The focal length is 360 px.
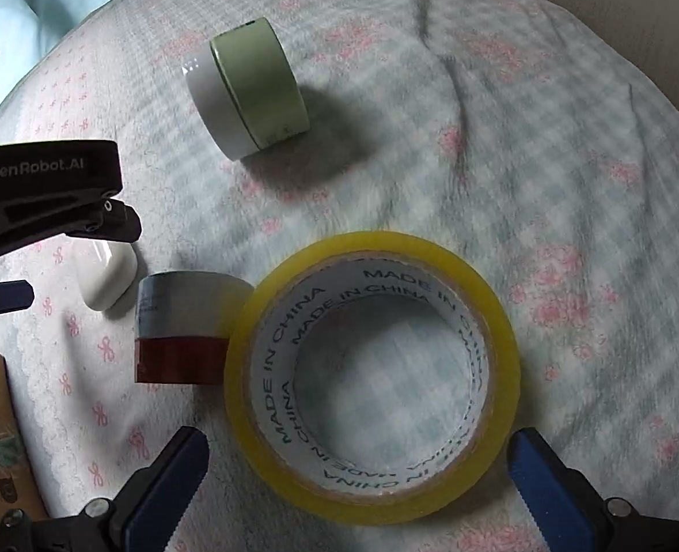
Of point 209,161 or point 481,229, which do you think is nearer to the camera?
point 481,229

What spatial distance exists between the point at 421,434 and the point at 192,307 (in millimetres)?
100

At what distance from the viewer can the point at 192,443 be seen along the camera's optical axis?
3.73 inches

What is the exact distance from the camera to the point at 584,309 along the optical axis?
0.125 meters

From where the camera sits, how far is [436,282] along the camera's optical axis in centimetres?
11.2

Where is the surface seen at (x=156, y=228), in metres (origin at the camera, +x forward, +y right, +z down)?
(0.183, -0.105, -0.030)

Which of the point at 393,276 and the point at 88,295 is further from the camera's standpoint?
the point at 88,295

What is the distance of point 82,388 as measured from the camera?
165mm

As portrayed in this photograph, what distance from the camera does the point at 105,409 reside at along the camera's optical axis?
159 millimetres

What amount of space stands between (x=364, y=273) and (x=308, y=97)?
12.2 cm

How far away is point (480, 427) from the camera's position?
0.090 meters

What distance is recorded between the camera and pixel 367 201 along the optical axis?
15.9cm

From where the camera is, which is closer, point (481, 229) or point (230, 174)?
point (481, 229)

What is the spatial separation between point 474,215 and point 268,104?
0.102 metres

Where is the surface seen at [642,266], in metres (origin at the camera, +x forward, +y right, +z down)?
(0.124, 0.145, -0.012)

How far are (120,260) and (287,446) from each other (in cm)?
13.5

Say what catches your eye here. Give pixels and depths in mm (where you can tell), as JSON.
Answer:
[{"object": "earbud case", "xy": [111, 277], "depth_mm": 163}, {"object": "red-and-silver jar", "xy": [186, 329], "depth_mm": 117}, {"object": "yellow tape roll", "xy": [373, 378], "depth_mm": 137}, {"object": "blue curtain", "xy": [10, 6]}, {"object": "white-lidded green jar", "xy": [252, 90], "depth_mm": 132}]

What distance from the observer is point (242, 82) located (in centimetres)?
12.9
